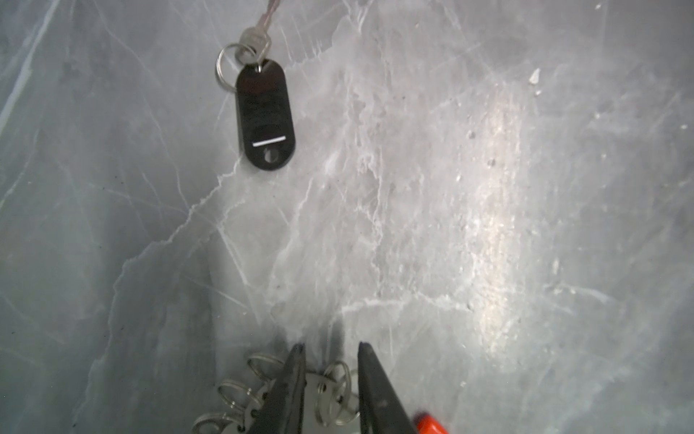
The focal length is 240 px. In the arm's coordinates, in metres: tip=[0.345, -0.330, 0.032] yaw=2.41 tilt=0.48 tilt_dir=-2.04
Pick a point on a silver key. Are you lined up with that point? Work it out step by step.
Silver key: at (252, 39)
Going straight down, the gripper lands at: (336, 337)
Error right in the image ≈ -0.036 m
Error up in the image ≈ 0.127 m
Image right, in the arm's axes = (cos(yaw), sin(yaw)) = (cos(2.41), sin(2.41)) = (-0.744, 0.668)
Image up, in the arm's axes = (-sin(yaw), cos(yaw)) = (-0.668, -0.744)
Move = error right * image right + error up * image up = -0.036 * (-0.744, 0.668) + 0.127 * (-0.668, -0.744) = (-0.058, -0.119) m
New position = tip + move = (0.345, -0.330) + (-0.058, -0.119) = (0.287, -0.449) m
Length of the move = sqrt((-0.058)^2 + (-0.119)^2) = 0.132 m
Lined up (within 0.02 m)? 0.132 >= 0.02, so no
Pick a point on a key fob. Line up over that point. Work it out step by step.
Key fob: at (265, 116)
Going straight down, the gripper lands at: (336, 337)
Error right in the image ≈ -0.029 m
Error up in the image ≈ 0.092 m
Image right, in the arm's axes = (cos(yaw), sin(yaw)) = (cos(2.41), sin(2.41)) = (-0.744, 0.668)
Image up, in the arm's axes = (-sin(yaw), cos(yaw)) = (-0.668, -0.744)
Move = error right * image right + error up * image up = -0.029 * (-0.744, 0.668) + 0.092 * (-0.668, -0.744) = (-0.040, -0.088) m
New position = tip + move = (0.345, -0.330) + (-0.040, -0.088) = (0.305, -0.418) m
Length of the move = sqrt((-0.040)^2 + (-0.088)^2) = 0.097 m
Lined up before the move (within 0.02 m)? 0.097 >= 0.02, so no
